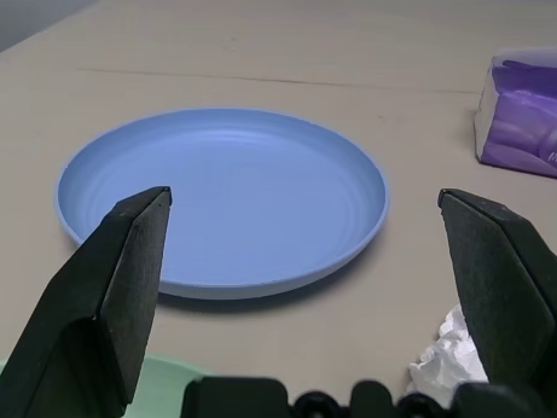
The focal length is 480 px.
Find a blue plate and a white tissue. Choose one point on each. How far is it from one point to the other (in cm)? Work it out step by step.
Blue plate: pixel (279, 199), depth ~ 28.9 cm
White tissue: pixel (448, 363), depth ~ 17.8 cm
Offset in the image plane ~ 7.8 cm
Depth offset = 28.9 - 17.8 = 11.1 cm
Distance = sqrt(offset in the image plane**2 + depth offset**2) = sqrt(7.8**2 + 11.1**2) = 13.6 cm
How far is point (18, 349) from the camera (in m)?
0.069
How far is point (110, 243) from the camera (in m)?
0.091
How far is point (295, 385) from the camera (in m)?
0.185
